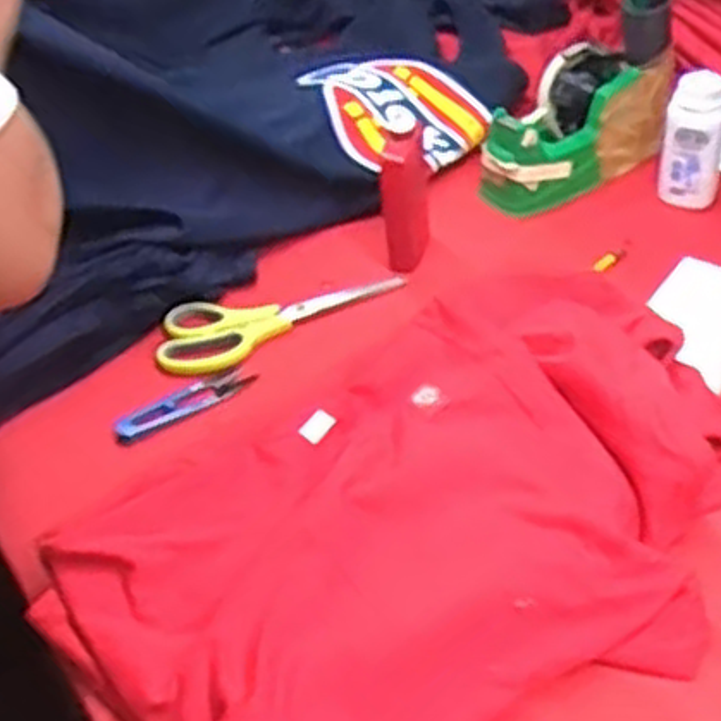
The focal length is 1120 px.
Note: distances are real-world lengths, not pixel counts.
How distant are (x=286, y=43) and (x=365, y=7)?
0.113 metres

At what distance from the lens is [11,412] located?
0.771 metres

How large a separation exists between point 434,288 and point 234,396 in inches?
6.27

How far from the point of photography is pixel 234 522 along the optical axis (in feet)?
2.053

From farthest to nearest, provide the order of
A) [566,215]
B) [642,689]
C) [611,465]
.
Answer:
[566,215] → [611,465] → [642,689]

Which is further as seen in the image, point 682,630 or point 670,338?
point 670,338

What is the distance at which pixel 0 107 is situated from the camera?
1.631ft

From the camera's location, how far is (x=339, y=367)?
0.747 m

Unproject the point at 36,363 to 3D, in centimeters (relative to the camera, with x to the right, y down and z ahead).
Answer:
(-22.4, 0.3, 77.8)

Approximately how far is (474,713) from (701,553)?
164mm

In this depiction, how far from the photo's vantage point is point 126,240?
804mm

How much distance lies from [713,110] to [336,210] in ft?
0.957

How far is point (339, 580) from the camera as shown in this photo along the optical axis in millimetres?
583

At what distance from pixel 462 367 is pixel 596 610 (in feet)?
0.592

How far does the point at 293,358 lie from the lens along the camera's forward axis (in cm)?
77.6

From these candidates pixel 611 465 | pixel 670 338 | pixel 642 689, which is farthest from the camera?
pixel 670 338

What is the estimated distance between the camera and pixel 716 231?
0.872 m

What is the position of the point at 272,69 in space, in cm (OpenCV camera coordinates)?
(-8.3, -27.4, 107.6)

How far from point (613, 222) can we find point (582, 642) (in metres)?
0.402

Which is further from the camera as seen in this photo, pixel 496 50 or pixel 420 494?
pixel 496 50

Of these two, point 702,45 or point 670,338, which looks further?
point 702,45

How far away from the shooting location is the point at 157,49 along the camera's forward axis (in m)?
0.948

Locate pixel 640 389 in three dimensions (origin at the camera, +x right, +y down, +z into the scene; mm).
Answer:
(161, 17, 641)
